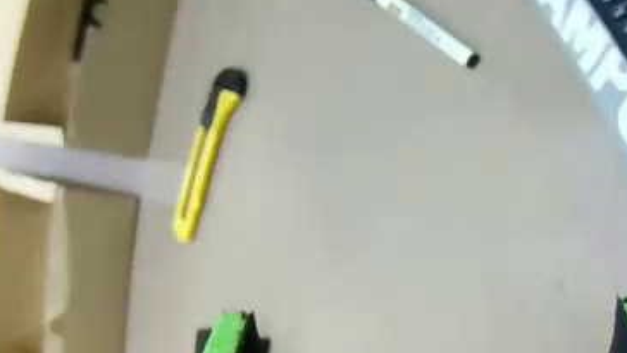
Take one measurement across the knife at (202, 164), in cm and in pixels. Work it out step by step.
Physical span ≈ 14.7 cm
Endpoints: (177, 236), (236, 68)
Span in the image = √((236 - 177)² + (236 - 68)²) = 178 px
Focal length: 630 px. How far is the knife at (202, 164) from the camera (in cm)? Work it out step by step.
Distance from the camera = focal length × physical span / span in the image = 630 × 14.7 / 178 = 52.0 cm
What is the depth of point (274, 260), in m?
0.444
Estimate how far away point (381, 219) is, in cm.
39.5
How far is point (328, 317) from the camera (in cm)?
40.8
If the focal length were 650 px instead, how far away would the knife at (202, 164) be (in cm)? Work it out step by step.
Distance from the camera = focal length × physical span / span in the image = 650 × 14.7 / 178 = 53.7 cm
